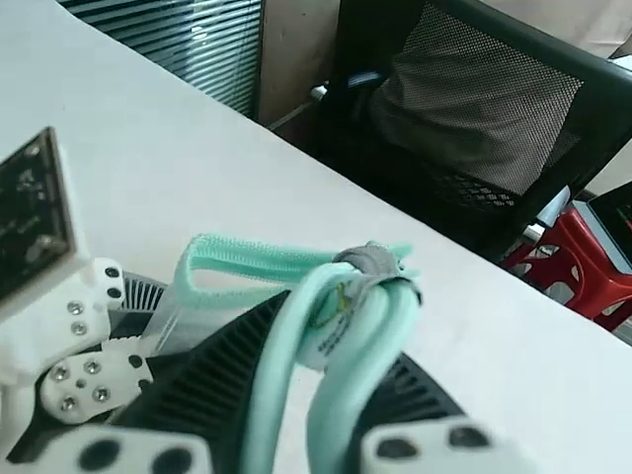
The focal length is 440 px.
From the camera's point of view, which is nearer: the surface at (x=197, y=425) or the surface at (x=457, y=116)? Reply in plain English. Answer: Looks like the surface at (x=197, y=425).
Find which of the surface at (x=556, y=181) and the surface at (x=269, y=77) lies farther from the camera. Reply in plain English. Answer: Probably the surface at (x=269, y=77).
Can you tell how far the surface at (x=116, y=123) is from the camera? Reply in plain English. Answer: It's 494 mm away.
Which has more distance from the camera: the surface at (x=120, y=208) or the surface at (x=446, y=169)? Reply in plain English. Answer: The surface at (x=446, y=169).
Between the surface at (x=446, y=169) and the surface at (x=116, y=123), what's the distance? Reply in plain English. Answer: About 543 mm apart.
